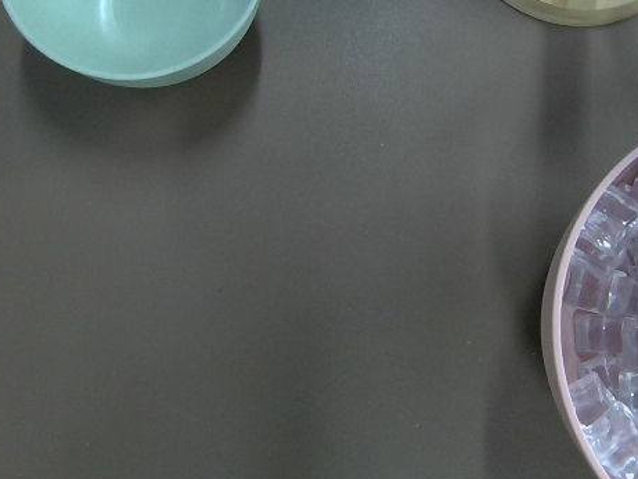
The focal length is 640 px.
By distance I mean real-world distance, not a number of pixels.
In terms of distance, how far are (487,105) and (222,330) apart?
199 millimetres

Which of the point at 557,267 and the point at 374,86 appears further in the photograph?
the point at 374,86

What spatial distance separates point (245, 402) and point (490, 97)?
22.2cm

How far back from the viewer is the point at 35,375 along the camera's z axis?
35.4cm

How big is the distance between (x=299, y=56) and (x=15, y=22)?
0.147m

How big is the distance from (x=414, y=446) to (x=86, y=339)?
186 millimetres

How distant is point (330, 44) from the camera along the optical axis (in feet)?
1.229

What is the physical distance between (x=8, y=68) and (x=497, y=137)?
285 millimetres

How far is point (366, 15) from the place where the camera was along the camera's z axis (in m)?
0.376

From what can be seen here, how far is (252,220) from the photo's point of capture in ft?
1.190

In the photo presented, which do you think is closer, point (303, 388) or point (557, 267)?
point (557, 267)

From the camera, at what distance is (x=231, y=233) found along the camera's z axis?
0.362m

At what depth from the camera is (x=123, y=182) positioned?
366 mm

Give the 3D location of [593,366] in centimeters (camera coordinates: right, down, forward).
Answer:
(14.1, 6.5, 32.3)

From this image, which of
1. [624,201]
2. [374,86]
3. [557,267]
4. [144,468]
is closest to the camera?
[557,267]

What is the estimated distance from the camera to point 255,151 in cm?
36.7

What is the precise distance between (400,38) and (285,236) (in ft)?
0.446

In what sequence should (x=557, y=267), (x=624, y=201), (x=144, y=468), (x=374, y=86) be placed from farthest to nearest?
(x=374, y=86), (x=144, y=468), (x=624, y=201), (x=557, y=267)

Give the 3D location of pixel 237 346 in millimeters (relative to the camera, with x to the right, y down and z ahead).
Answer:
(-44, 58, 354)

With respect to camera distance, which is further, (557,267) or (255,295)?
(255,295)

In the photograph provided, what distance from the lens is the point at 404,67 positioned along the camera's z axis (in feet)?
1.221

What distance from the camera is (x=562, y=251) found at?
0.866 feet

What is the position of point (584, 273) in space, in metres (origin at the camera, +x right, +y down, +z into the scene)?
(0.135, 0.017, 0.318)
